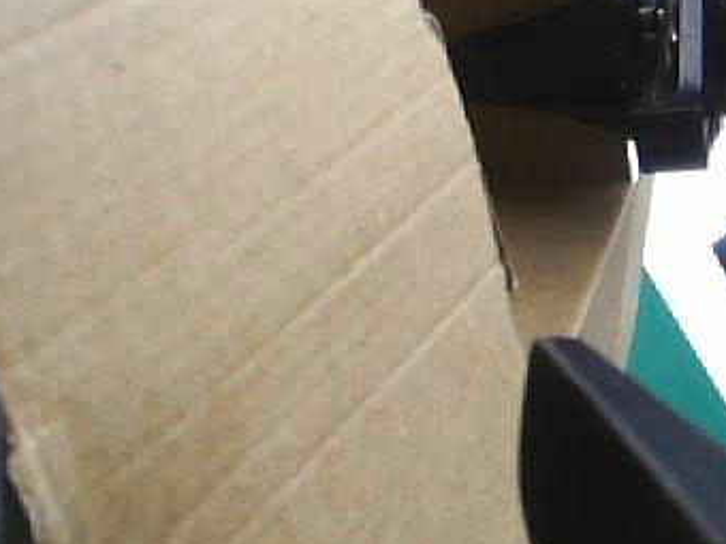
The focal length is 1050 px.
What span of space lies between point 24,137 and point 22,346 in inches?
0.95

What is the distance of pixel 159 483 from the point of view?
0.445ft

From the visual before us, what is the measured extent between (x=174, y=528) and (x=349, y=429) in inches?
1.39

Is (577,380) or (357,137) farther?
(357,137)

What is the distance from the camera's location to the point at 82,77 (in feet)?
0.41

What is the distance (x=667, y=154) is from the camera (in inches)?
14.57

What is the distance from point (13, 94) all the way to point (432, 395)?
0.295 ft

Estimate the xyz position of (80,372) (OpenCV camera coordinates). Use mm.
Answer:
(-34, 12, 126)

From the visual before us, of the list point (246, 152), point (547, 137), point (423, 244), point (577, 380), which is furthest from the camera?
point (547, 137)

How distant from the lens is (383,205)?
0.17 m

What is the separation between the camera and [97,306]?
128 mm

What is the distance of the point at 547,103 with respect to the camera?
1.284 feet

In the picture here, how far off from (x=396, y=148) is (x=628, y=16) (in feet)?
0.72

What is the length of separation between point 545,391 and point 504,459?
0.08m

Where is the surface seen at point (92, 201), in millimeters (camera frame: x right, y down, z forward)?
(-33, -8, 128)

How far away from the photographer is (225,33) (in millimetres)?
146

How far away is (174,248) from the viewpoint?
0.14 m

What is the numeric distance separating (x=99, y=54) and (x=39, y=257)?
0.088ft

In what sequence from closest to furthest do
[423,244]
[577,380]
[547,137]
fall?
1. [577,380]
2. [423,244]
3. [547,137]

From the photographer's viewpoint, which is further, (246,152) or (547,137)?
(547,137)

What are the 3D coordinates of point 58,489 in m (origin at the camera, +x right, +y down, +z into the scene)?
(-0.035, 0.025, 0.124)

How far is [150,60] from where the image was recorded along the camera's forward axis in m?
0.14
